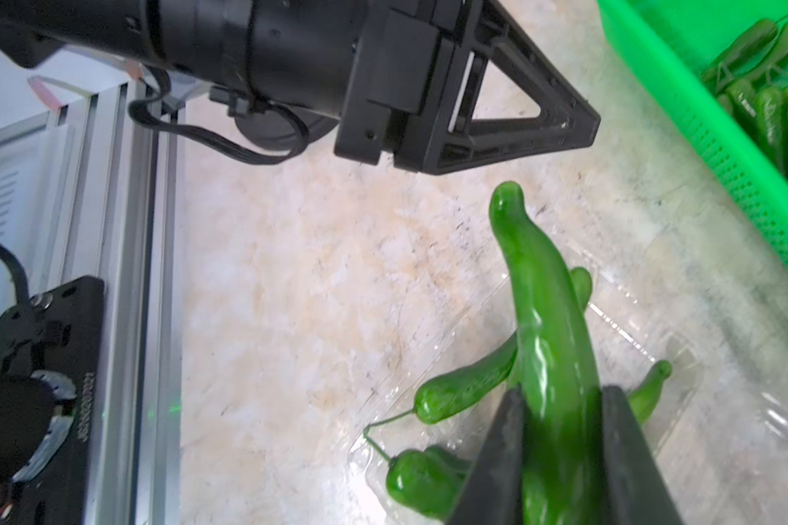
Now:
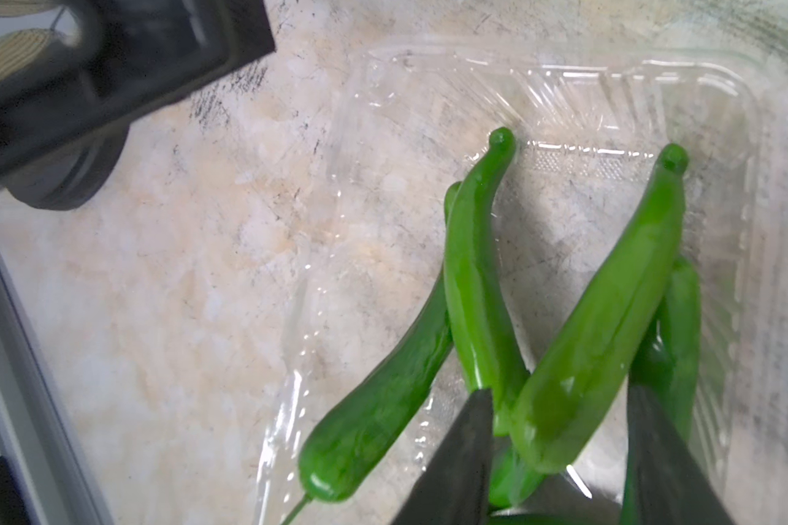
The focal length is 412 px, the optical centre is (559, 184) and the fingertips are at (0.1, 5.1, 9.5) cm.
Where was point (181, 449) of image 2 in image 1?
[265, 357]
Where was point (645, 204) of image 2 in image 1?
[643, 385]
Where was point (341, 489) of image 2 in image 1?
[435, 417]
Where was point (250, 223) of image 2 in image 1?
[392, 243]
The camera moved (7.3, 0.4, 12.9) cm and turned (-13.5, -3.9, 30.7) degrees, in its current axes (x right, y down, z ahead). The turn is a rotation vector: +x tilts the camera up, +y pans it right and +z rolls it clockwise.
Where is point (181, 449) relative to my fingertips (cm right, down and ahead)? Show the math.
Match in image 1: (265, 357)
Lens distortion: small
Without the rotation = (265, 357) rotated by (13.5, 3.9, -30.7) degrees = (417, 351)
Parallax in x = 417 - 181 = 236 px
Pixels from centre = 417 - 559 = -142 px
Depth = (focal length * move right - pixels from centre * move ahead) / parallax = (412 * 7.3 - (-142) * 12.9) / 236 = (3007.6 - (-1831.8)) / 236 = 4839.4 / 236 = 20.5 cm
Right of the camera: about -18.8 cm
Down from the camera: about 12.4 cm
Offset = (right, down, depth) - fingertips = (-18.8, 12.4, 20.5) - (0.1, 5.1, 9.5) = (-18.9, 7.3, 11.0) cm
If I closed now, would that point be between the fingertips? no
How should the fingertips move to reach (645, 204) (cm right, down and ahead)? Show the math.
Match in image 1: (643, 385)
Lens distortion: small, but non-square pixels can throw off triangulation
Estimated depth: about 11.6 cm
Right of the camera = (x - centre x) * depth / focal length = (645 - 559) * 11.6 / 412 = 2.4 cm
Down from the camera = (y - centre y) * depth / focal length = (204 - 184) * 11.6 / 412 = 0.6 cm
Offset = (right, down, depth) - fingertips = (2.4, 0.6, 11.6) - (0.1, 5.1, 9.5) = (2.3, -4.5, 2.1) cm
If I closed now, would that point be between the fingertips? no
